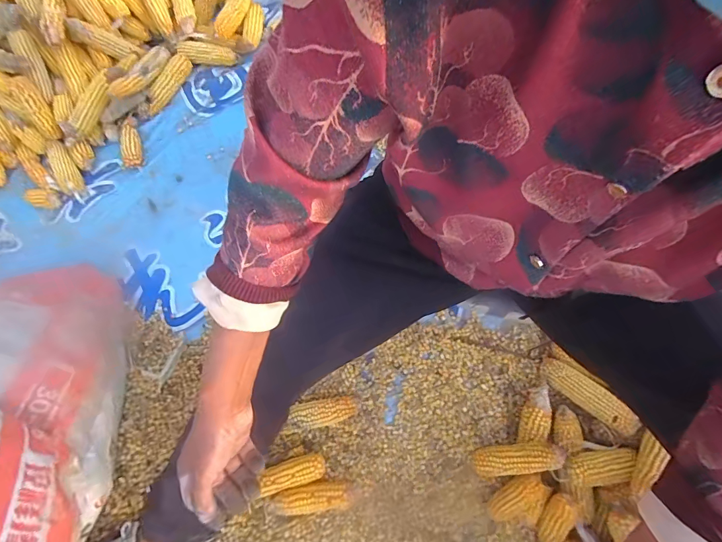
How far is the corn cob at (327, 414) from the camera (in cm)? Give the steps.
Edges: (288, 418), (358, 405)
True span: about 13.2 cm
Apparent span = sqrt((358 - 288)^2 + (418 - 405)^2) = 71 px
Focal length: about 370 px
Distance from the camera = focal length * true span / apparent span = 370 * 13.2 / 71 = 68.8 cm
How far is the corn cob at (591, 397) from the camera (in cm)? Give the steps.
Edges: (542, 362), (638, 430)
True span: about 20.3 cm
Apparent span = sqrt((638 - 542)^2 + (430 - 362)^2) = 118 px
Distance from the camera = focal length * true span / apparent span = 370 * 20.3 / 118 = 63.7 cm
